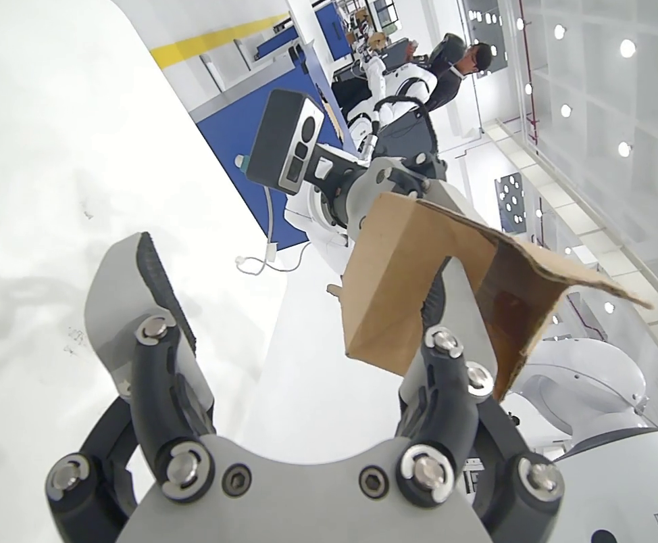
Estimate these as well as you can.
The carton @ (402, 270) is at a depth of 14.6 centimetres.
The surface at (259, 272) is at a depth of 61.0 centimetres.
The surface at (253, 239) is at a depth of 63.6 centimetres.
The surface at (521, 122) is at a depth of 693.2 centimetres.
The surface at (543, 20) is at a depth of 562.3 centimetres.
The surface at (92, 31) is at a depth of 37.5 centimetres.
